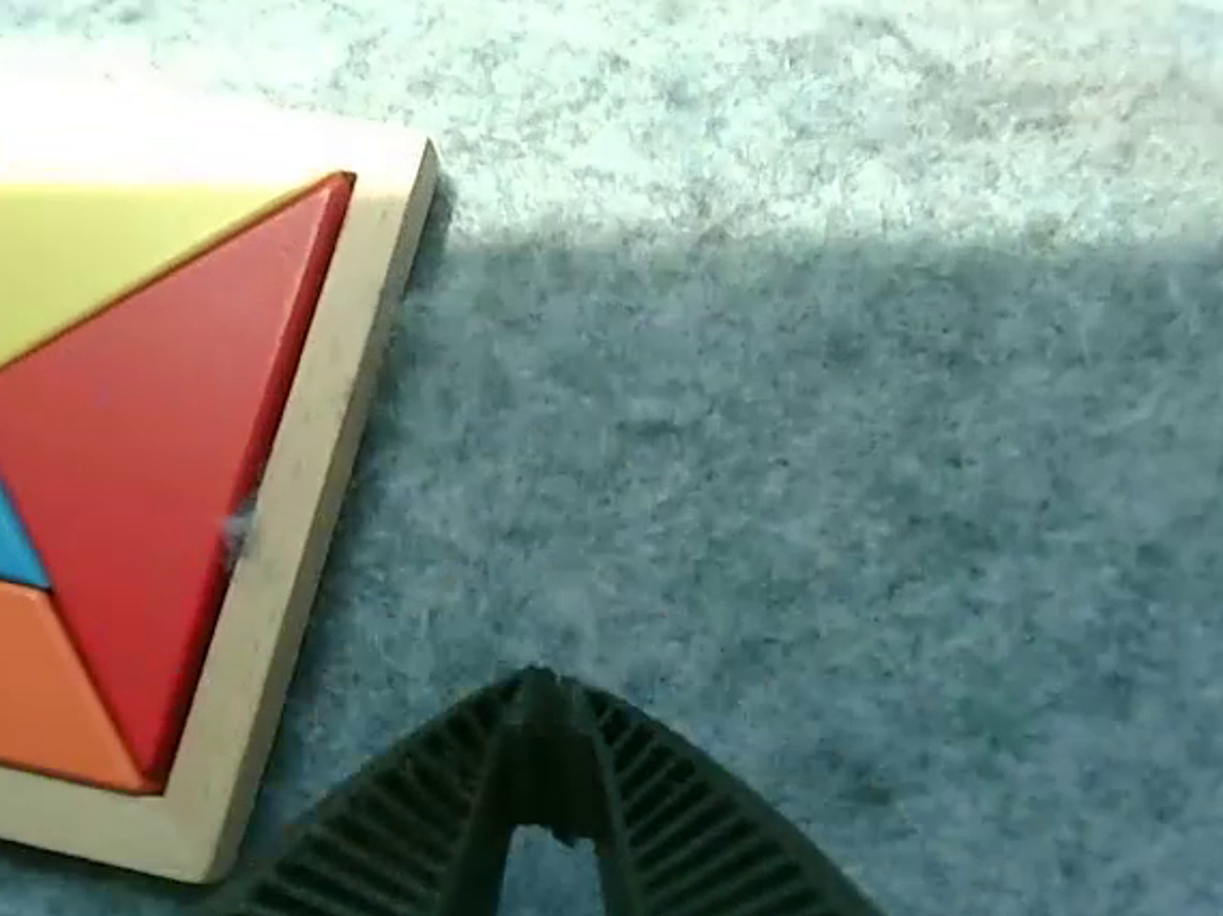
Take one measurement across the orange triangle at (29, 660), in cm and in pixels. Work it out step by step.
True size ≈ 2.4 cm
Edge pixels: (7, 762), (44, 595)
Apparent size = √((44 − 7)² + (762 − 595)²) = 171 px
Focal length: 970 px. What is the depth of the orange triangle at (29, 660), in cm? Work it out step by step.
Distance = focal length × true size / apparent size = 970 × 2.4 / 171 = 13.6 cm
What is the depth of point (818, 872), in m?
0.091
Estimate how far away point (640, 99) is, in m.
0.166
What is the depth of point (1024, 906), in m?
0.133
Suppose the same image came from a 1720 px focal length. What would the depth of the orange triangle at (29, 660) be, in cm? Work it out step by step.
Distance = focal length × true size / apparent size = 1720 × 2.4 / 171 = 24.1 cm
